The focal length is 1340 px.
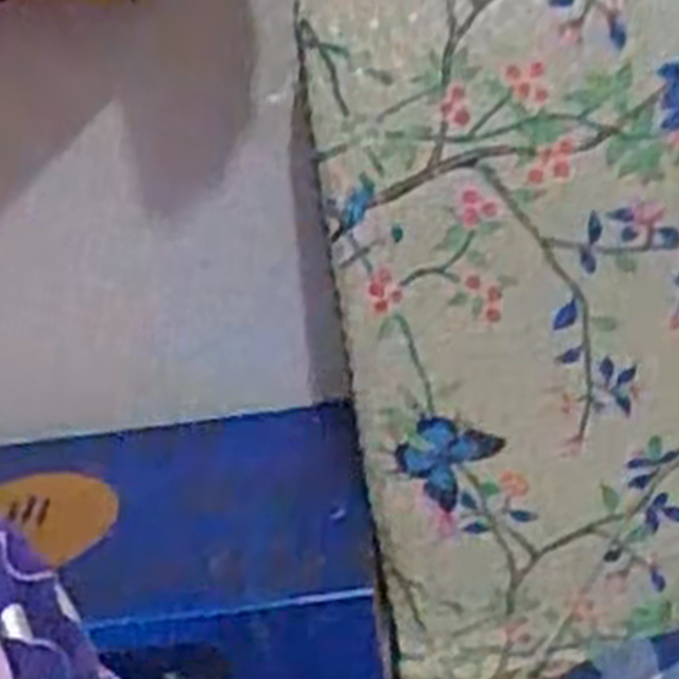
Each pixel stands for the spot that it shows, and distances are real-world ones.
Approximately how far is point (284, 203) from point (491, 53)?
0.711ft

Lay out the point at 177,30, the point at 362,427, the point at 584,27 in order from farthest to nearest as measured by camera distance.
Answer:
the point at 177,30 → the point at 362,427 → the point at 584,27

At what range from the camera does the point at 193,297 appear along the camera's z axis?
112.4 centimetres

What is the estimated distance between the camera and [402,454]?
3.096 feet

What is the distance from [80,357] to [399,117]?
1.595ft

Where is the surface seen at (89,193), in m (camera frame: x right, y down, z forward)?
(-0.209, -0.123, 1.128)

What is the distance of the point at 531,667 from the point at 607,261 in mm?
325

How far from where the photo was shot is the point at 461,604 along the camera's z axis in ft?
3.211

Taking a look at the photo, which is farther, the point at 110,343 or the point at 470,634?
the point at 110,343

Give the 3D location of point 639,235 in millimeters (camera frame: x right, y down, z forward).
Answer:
(190, -66, 838)

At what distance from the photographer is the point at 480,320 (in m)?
0.888

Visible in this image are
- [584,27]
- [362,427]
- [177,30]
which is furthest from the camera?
[177,30]

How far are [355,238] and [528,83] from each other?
158mm

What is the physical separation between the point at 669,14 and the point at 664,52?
0.023 meters

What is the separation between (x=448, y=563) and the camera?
0.964m

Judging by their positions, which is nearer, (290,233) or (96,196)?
(290,233)

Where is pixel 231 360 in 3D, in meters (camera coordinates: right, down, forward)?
(-0.091, 0.018, 1.137)

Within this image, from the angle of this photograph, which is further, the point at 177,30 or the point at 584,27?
the point at 177,30

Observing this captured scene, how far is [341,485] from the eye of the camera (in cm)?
98.8

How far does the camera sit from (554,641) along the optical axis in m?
0.976

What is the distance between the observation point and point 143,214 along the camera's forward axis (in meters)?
1.118

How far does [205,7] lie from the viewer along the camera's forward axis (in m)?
1.072

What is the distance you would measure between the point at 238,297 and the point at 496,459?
0.276m
